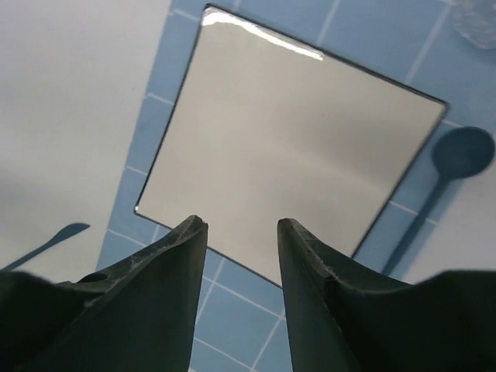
The arm's lateral step to align the jaws with the spoon near <462, 154> is 0.178 m right.
